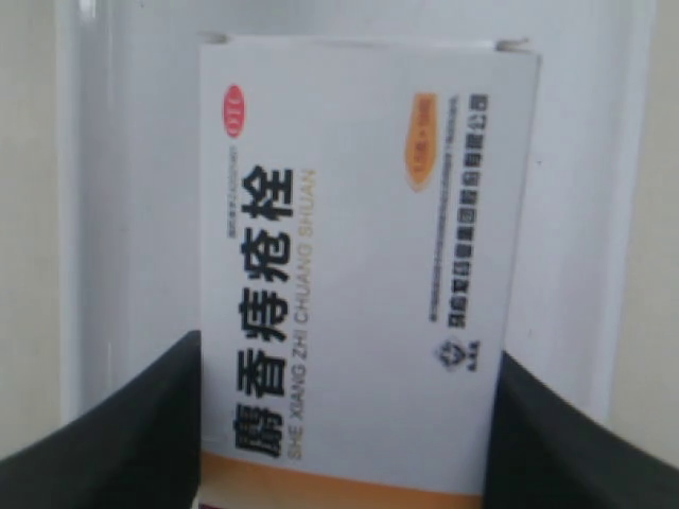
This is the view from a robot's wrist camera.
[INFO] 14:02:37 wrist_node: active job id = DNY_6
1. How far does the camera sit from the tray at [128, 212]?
The camera is 18.7 centimetres from the tray at [128, 212].
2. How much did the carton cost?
I can't tell the carton's price from the photo.
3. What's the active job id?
DNY_6
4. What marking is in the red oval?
The red oval has the letters OTC in white.
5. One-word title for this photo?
Carton
